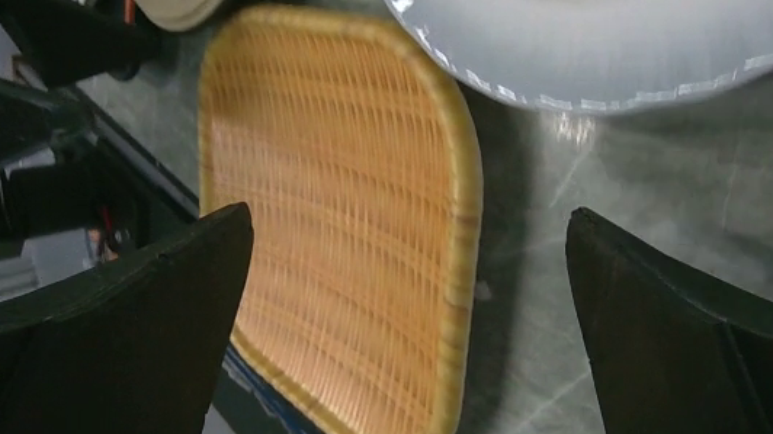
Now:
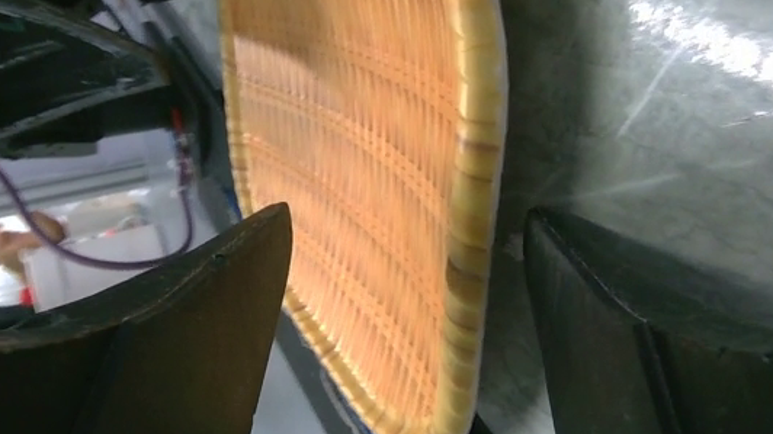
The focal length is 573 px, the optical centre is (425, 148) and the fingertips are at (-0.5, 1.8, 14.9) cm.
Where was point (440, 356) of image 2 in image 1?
[434, 375]
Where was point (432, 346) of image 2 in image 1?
[419, 375]
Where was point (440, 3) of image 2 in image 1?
[430, 127]
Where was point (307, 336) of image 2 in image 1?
[289, 396]
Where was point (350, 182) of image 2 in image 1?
[330, 258]
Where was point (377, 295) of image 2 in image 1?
[359, 348]
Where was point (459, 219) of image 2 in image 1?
[453, 269]
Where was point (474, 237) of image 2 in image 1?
[463, 281]
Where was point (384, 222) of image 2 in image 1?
[366, 287]
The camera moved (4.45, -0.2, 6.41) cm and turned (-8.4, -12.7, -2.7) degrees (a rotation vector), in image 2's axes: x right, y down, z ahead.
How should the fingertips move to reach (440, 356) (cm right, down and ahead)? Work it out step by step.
Same point in image 1: (434, 375)
Lens distortion: small
With the camera's turn undone = (434, 375) rotated by (8.4, 12.7, 2.7) degrees = (552, 290)
Parallax in x = 552 - 440 = 112 px
Pixels from centre = 552 - 425 = 127 px
Depth = (focal length · move right - pixels from centre · move ahead) / parallax = (573 · 4.45 - 127 · 6.41) / 112 = (2549.85 - 814.07) / 112 = 1735.78 / 112 = 15.5 cm
Right of the camera = (x - centre x) · depth / focal length = (440 - 425) · 15.5 / 573 = 0.4 cm
Down from the camera = (y - centre y) · depth / focal length = (356 - 148) · 15.5 / 573 = 5.6 cm
From the fingertips = (right, down, depth) - fingertips = (0.4, 5.6, 15.5) - (-0.5, 1.8, 14.9) = (0.9, 3.8, 0.6) cm
Between the fingers? no
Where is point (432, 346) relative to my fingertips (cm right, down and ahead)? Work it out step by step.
Same point in image 1: (419, 375)
Lens distortion: small
With the camera's turn undone = (419, 375) rotated by (8.4, 12.7, 2.7) degrees = (537, 288)
Parallax in x = 537 - 432 = 105 px
Pixels from centre = 537 - 425 = 112 px
Depth = (focal length · move right - pixels from centre · move ahead) / parallax = (573 · 4.45 - 112 · 6.41) / 105 = (2549.85 - 717.92) / 105 = 1831.93 / 105 = 17.4 cm
Right of the camera = (x - centre x) · depth / focal length = (432 - 425) · 17.4 / 573 = 0.2 cm
Down from the camera = (y - centre y) · depth / focal length = (346 - 148) · 17.4 / 573 = 6.0 cm
From the fingertips = (right, down, depth) - fingertips = (0.2, 6.0, 17.4) - (-0.5, 1.8, 14.9) = (0.7, 4.2, 2.5) cm
Between the fingers? no
